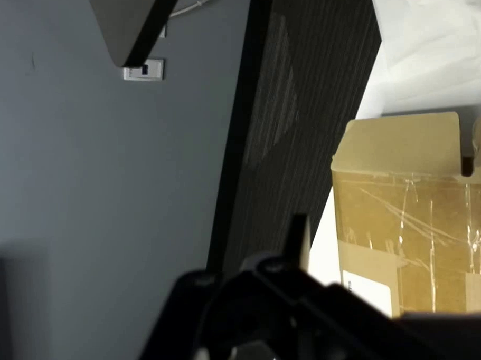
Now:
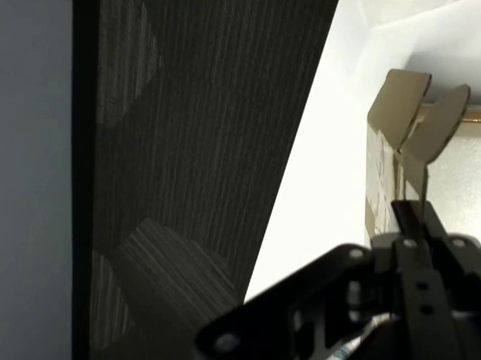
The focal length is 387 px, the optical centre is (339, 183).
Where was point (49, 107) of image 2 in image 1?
[207, 151]
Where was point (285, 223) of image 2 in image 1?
hidden
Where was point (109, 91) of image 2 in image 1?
[254, 142]
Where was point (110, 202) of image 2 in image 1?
[240, 237]
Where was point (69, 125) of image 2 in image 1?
[220, 167]
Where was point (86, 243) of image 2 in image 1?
[216, 269]
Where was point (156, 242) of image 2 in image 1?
hidden
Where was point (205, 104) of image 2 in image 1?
[326, 161]
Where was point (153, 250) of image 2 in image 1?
hidden
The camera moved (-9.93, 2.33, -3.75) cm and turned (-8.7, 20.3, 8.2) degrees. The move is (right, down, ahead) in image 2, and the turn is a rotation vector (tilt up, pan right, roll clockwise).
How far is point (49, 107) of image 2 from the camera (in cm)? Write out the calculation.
Match in image 1: (207, 151)
Lens distortion: small
With the camera's turn undone = (207, 151) rotated by (8.7, -20.3, -8.2) degrees = (9, 112)
Shift in x = 9 - 49 = -40 px
Pixels from centre = 9 - 339 = -330 px
Depth = (focal length × move right - pixels from centre × move ahead) / shift = (387 × (-9.93) - (-330) × (-3.75)) / (-40) = (-3842.91 - 1237.5) / (-40) = -5080.41 / (-40) = 127.0 cm
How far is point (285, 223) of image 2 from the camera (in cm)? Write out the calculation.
Match in image 1: hidden, so can't triangulate
Depth ≈ 41.7 cm
